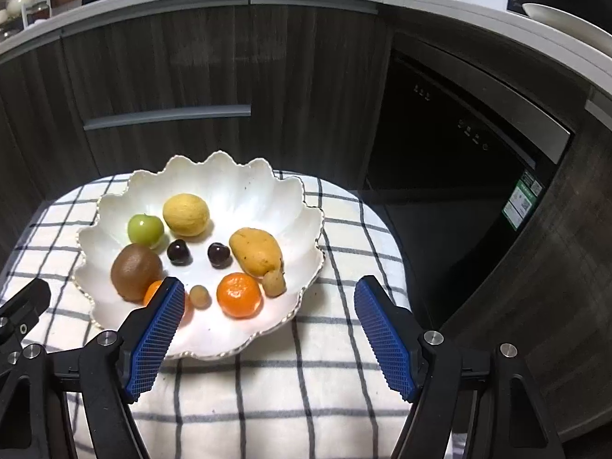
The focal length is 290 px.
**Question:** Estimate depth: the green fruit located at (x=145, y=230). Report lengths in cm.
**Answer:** 32.2cm.

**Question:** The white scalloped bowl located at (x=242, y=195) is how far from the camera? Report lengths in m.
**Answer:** 0.401m.

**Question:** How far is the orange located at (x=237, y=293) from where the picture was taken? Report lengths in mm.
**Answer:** 271mm.

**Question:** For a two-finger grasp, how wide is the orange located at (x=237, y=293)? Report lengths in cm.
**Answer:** 4.4cm.

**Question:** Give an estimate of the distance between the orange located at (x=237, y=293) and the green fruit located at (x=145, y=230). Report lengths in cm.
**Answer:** 14.1cm.

